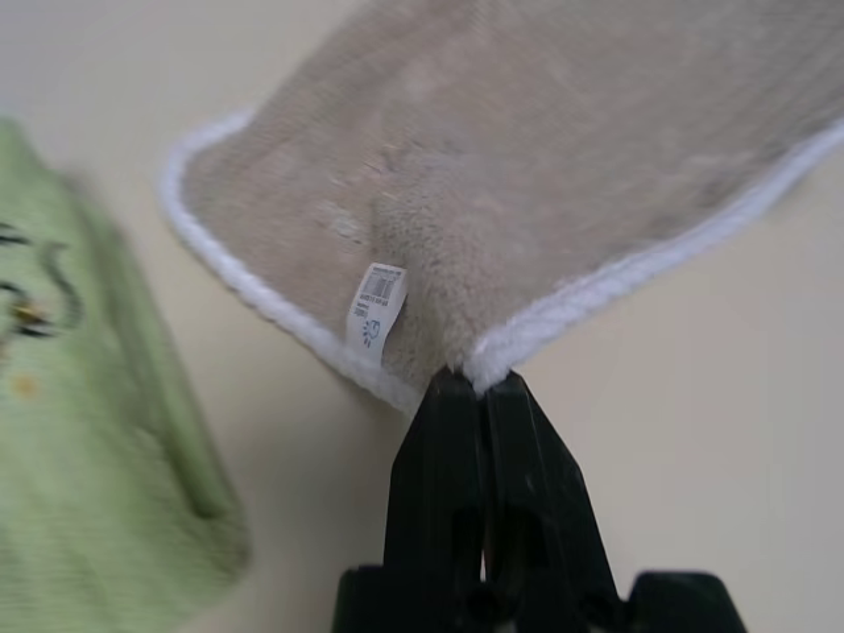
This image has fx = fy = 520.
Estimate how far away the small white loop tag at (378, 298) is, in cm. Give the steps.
Real span ~ 2.9 cm
Edges: (358, 353), (391, 266)
Span in pixels = sqrt((391 - 358)**2 + (353 - 266)**2) = 93 px
Depth = focal length * real span / span in pixels = 520 * 2.9 / 93 = 16.2 cm
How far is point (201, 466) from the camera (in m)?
0.180
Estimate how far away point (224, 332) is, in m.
0.211
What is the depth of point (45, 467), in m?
0.150
